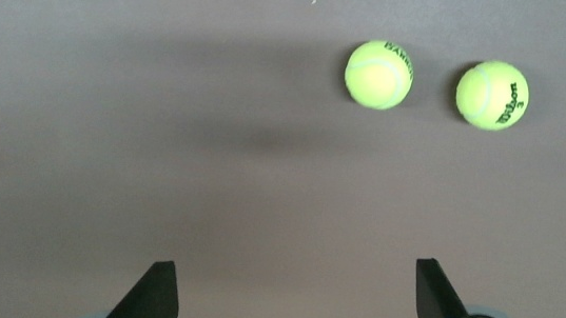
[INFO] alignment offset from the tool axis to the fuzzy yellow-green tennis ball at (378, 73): 6.4 cm right / 7.7 cm up.
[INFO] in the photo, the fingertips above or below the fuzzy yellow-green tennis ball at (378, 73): Below.
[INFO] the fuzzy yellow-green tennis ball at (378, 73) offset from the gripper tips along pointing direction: 22.9 cm.
